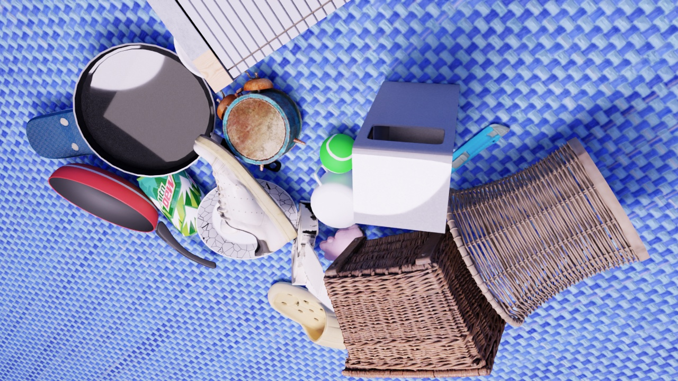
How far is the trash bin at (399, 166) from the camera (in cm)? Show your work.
Edge pixels: (408, 82), (408, 229)
Actual size ≈ 20.4 cm
Size in pixels = 229 − 82 = 147 px
Focal length ≈ 490 px
Depth = focal length × actual size / size in pixels = 490 × 20.4 / 147 = 68.0 cm
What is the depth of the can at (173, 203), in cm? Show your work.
Edge pixels: (139, 177), (191, 235)
Actual size ≈ 15.0 cm
Size in pixels = √((191 − 139)² + (235 − 177)²) = 78 px
Depth = focal length × actual size / size in pixels = 490 × 15.0 / 78 = 94.2 cm
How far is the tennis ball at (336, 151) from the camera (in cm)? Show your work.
Edge pixels: (338, 133), (338, 173)
Actual size ≈ 6.6 cm
Size in pixels = 173 − 133 = 40 px
Depth = focal length × actual size / size in pixels = 490 × 6.6 / 40 = 80.8 cm
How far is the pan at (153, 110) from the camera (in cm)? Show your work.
Edge pixels: (74, 109), (215, 109)
Actual size ≈ 24.3 cm
Size in pixels = 215 − 74 = 141 px
Depth = focal length × actual size / size in pixels = 490 × 24.3 / 141 = 84.4 cm
